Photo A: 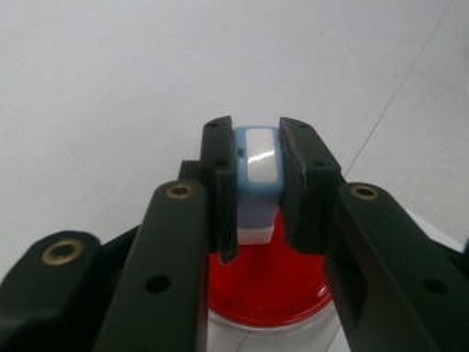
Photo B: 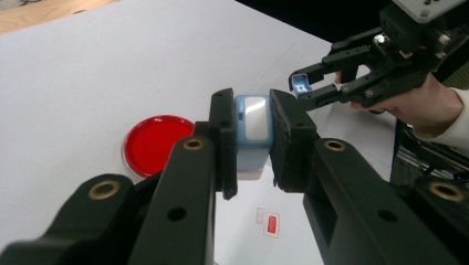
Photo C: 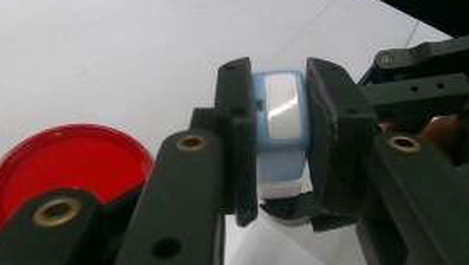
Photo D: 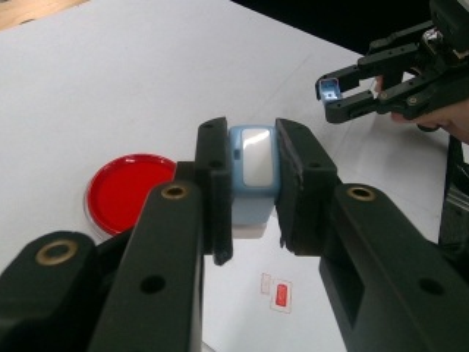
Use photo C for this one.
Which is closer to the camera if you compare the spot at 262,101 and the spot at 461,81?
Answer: spot at 262,101
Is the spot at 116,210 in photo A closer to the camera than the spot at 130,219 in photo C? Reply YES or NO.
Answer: NO
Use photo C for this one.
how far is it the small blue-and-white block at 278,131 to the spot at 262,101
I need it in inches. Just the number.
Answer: 0.4
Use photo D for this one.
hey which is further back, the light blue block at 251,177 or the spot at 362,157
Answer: spot at 362,157
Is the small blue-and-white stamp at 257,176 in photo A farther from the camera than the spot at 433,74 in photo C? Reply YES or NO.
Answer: NO
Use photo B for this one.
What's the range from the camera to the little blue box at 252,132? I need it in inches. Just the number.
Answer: 4.0
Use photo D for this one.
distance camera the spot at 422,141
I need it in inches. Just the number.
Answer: 14.4
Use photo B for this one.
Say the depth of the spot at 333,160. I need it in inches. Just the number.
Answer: 2.8
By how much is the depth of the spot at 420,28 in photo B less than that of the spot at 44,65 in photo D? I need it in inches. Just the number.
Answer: 5.2
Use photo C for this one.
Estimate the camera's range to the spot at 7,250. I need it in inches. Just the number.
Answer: 2.1
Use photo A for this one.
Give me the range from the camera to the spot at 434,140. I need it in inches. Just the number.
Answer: 6.9
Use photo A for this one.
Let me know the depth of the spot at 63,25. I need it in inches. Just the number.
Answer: 8.3
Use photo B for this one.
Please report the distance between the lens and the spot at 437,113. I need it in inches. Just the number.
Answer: 10.4
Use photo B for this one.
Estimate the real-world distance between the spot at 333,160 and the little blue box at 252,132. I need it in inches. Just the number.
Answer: 1.5
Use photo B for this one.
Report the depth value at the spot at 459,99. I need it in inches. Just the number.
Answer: 10.5
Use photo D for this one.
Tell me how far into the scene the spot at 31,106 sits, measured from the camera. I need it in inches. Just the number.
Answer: 11.4
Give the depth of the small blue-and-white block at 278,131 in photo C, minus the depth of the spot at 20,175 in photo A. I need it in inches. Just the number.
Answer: -2.2
